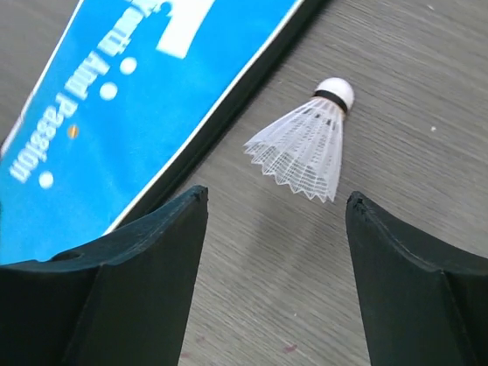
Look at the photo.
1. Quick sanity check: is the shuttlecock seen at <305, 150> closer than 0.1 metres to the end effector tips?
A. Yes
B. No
A
